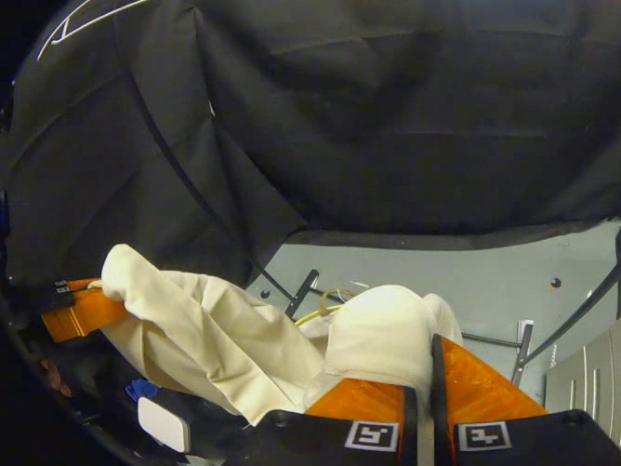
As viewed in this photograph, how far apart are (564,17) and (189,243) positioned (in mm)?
1499

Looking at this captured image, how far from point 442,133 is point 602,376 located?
82.2 centimetres

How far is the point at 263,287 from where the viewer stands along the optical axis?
1274 mm

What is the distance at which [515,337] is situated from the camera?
72.7 centimetres

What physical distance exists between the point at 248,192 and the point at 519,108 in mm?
1030

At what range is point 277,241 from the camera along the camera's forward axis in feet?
4.41

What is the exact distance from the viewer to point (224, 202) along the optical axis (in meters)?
1.17

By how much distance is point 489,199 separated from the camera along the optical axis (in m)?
0.89

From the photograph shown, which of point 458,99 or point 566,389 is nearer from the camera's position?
point 566,389

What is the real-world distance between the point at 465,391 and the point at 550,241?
118.4 cm

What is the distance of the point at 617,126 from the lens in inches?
18.67

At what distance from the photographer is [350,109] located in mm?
818

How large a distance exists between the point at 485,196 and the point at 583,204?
0.42m

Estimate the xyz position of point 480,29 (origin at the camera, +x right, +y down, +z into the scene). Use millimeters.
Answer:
(360, -589, 486)

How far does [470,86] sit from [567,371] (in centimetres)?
88.2

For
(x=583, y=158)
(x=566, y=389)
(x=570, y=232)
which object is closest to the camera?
(x=566, y=389)

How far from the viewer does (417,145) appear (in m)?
0.83

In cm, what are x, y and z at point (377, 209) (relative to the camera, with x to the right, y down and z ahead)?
(25.9, -10.1, 111.9)

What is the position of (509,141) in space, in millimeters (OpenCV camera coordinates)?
(569, -313, 690)

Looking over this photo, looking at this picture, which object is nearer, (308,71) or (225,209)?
(308,71)

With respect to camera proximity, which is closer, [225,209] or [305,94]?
[305,94]

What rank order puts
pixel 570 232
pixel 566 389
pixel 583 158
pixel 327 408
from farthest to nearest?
1. pixel 570 232
2. pixel 583 158
3. pixel 566 389
4. pixel 327 408

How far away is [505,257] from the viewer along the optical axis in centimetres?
93.5
